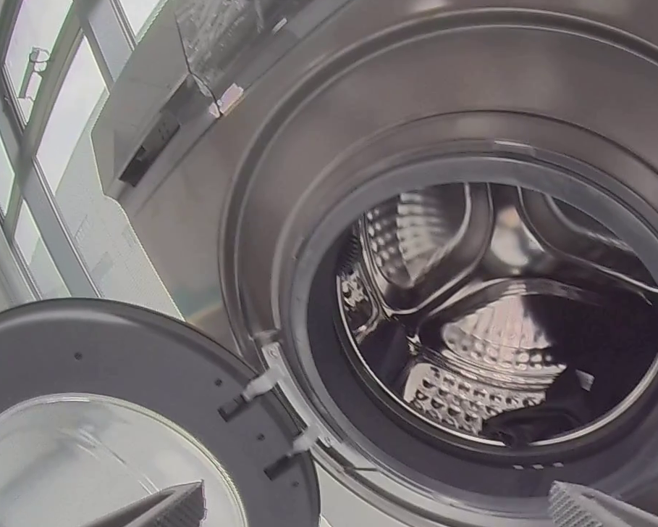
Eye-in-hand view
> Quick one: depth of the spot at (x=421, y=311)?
Around 59.5 centimetres
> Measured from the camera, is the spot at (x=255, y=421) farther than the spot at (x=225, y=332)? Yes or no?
No
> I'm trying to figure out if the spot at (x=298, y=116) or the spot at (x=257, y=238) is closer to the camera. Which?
The spot at (x=298, y=116)
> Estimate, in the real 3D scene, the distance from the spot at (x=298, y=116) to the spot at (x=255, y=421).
Around 26.3 centimetres
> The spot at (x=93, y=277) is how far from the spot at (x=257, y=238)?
Around 258.3 centimetres
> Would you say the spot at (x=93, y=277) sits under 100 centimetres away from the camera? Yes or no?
No
